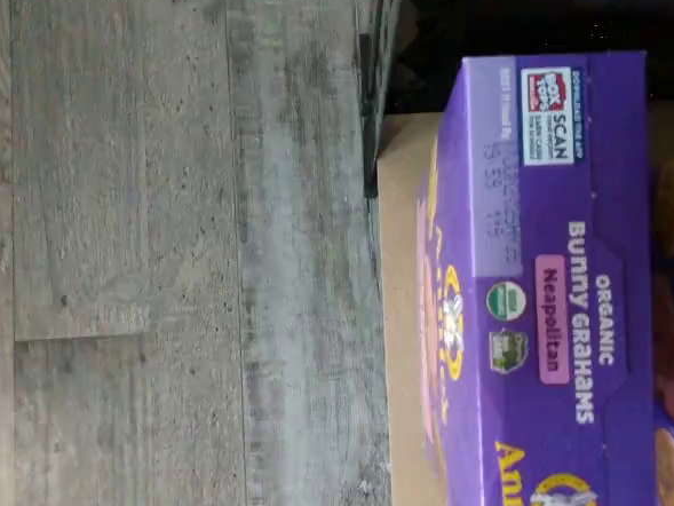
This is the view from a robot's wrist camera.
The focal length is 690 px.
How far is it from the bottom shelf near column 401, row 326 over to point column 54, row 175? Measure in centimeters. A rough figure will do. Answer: 25 cm
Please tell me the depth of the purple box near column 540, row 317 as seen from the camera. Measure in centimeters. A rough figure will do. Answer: 17 cm
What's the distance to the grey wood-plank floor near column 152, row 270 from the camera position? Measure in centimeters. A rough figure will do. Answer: 45 cm
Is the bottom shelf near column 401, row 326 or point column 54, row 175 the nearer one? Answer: the bottom shelf near column 401, row 326
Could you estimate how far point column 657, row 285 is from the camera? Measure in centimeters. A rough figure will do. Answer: 27 cm
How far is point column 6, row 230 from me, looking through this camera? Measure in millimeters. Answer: 450 mm
